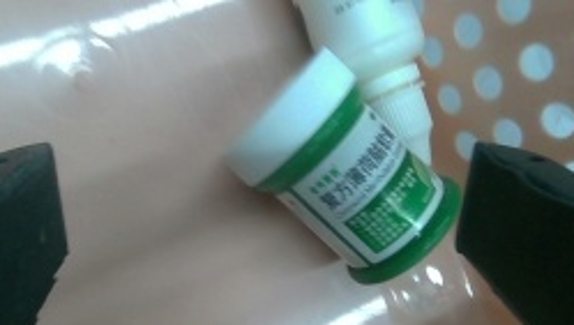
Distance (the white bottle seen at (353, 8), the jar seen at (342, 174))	0.048 metres
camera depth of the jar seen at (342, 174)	0.125 metres
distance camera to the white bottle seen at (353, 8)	0.142 metres
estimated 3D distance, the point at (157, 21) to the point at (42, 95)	0.040 metres
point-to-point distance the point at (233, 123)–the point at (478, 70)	0.070 metres
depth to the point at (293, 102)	0.119 metres
